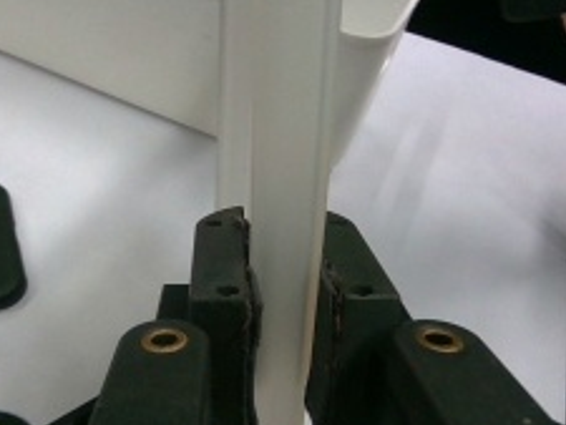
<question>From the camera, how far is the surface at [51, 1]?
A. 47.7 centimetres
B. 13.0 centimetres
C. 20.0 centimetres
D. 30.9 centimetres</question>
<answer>D</answer>
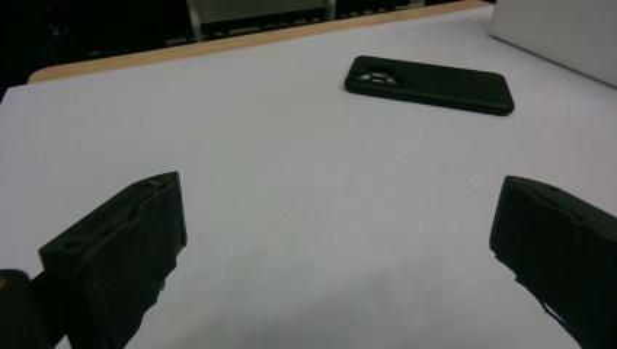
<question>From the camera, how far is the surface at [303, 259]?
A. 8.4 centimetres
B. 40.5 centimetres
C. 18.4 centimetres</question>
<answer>C</answer>
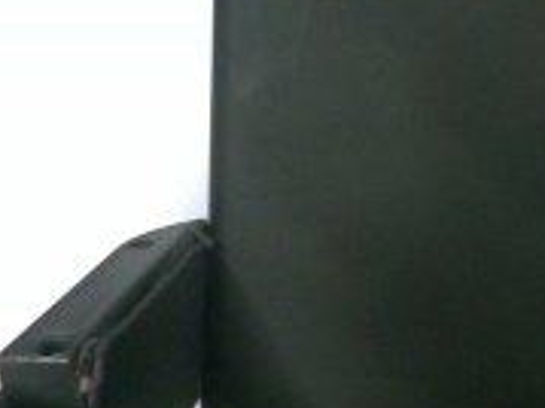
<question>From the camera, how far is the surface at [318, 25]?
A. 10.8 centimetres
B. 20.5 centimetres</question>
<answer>A</answer>
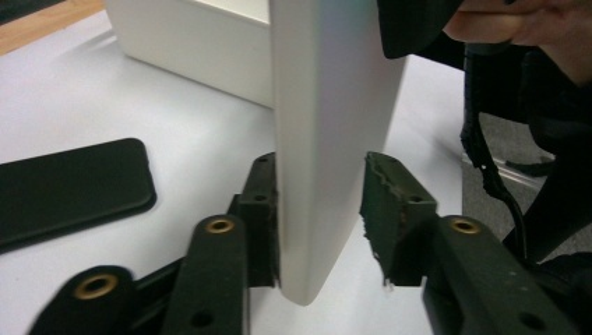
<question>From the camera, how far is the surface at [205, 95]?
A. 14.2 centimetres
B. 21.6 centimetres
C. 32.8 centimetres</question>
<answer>C</answer>
